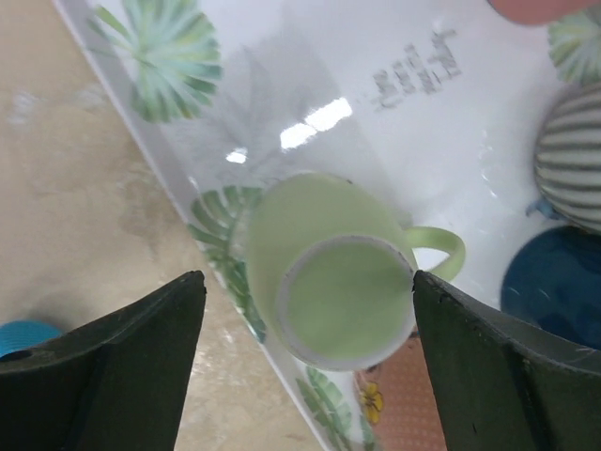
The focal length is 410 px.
Operator: Swiping on a touchscreen showing this image from the green mug at column 330, row 257 straight over to the dark blue mug at column 593, row 288, would the swipe go left or right?
Robot: right
Operator: A lid slides in horizontally and hides the green mug at column 330, row 257 only after hiding the dark blue mug at column 593, row 288. From which side of the image does it enter: left or right?
Robot: right
Operator: In a depth image where larger numbers mean farther from the camera, which would have the larger value, the green mug at column 330, row 257 or the dark blue mug at column 593, row 288?
Robot: the dark blue mug
